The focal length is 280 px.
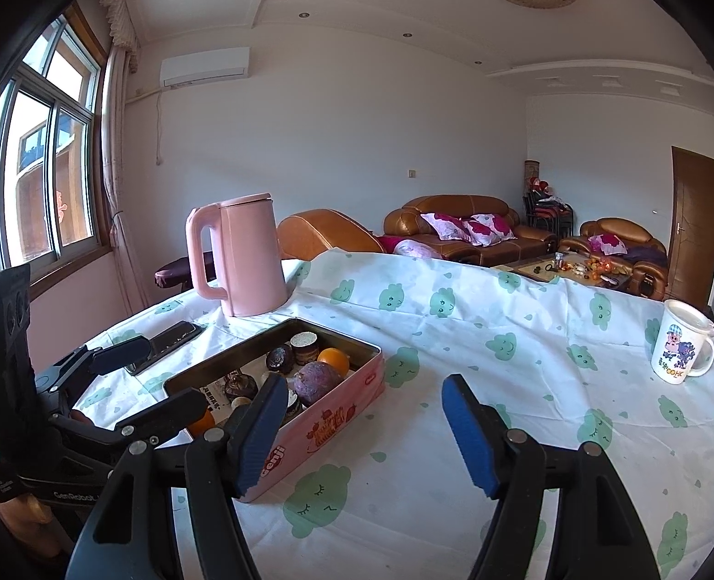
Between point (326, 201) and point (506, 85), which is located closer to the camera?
point (326, 201)

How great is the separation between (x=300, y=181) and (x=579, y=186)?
3887mm

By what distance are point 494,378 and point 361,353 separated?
15.6 cm

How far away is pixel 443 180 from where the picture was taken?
3087mm

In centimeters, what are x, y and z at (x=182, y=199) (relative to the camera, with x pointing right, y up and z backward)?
(-146.0, 77.4, -194.1)

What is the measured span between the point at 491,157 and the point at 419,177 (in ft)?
4.550

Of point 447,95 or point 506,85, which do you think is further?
point 506,85

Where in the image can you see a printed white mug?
(680,342)

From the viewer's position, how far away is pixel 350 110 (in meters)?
2.387

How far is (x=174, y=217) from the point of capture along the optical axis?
1948 mm

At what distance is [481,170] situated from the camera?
10.860 ft

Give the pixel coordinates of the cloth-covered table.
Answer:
(497, 401)

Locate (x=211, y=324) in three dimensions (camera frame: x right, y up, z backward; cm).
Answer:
(-25.9, -5.8, -45.1)

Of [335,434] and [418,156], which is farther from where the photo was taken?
[418,156]

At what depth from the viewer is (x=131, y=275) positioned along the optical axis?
157.2 cm

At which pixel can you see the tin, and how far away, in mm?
[332,415], 224 mm

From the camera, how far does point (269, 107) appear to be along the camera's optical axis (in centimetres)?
205.6

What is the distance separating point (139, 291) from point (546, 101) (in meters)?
5.724

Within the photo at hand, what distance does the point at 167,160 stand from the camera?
1.768m

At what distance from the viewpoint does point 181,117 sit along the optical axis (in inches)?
67.14
